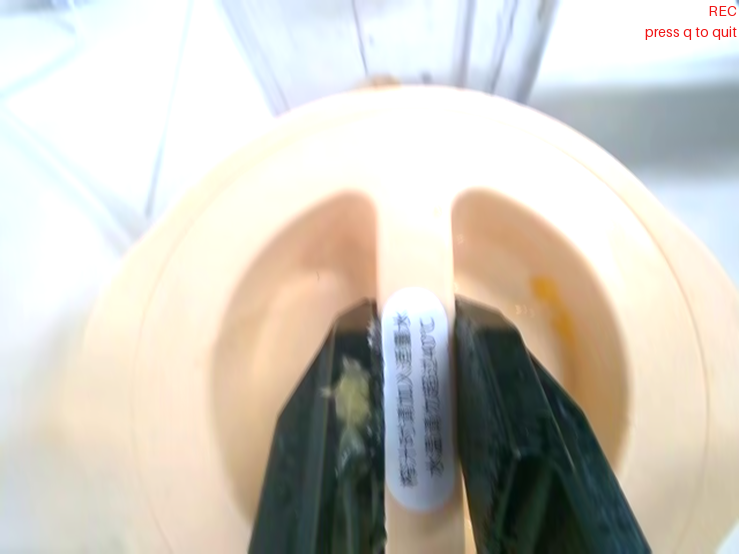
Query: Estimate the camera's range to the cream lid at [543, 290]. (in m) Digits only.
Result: 0.108
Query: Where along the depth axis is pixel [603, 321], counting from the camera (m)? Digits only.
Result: 0.096
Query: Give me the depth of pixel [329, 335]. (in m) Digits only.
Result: 0.081
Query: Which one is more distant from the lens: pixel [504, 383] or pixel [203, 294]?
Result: pixel [203, 294]
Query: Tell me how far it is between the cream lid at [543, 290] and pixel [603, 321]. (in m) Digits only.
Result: 0.016
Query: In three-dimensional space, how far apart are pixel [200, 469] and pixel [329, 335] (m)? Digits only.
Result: 0.038
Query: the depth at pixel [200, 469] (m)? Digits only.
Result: 0.088
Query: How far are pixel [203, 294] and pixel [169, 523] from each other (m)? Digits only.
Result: 0.045
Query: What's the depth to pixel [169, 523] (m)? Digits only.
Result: 0.084
